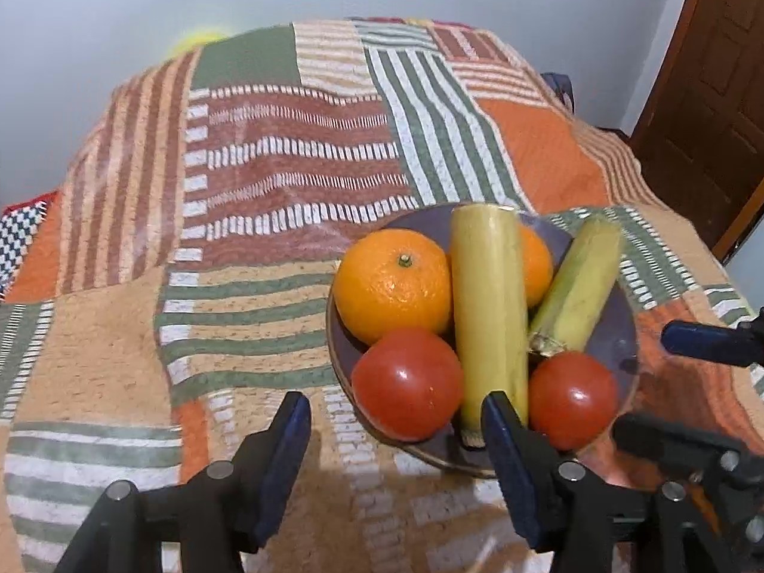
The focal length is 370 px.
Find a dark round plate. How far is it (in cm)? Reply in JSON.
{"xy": [613, 344], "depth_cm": 19.7}
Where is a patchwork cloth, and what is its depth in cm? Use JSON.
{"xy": [159, 317], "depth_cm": 19.1}
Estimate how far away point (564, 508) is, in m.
0.065
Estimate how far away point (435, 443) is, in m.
0.163
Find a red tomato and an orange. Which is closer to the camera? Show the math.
Red tomato: pixel (408, 379), depth ≈ 14.1 cm
Orange: pixel (538, 261), depth ≈ 19.8 cm
Compare the depths: 14.1 < 19.8
Closer to the camera: red tomato
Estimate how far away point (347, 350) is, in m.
0.193
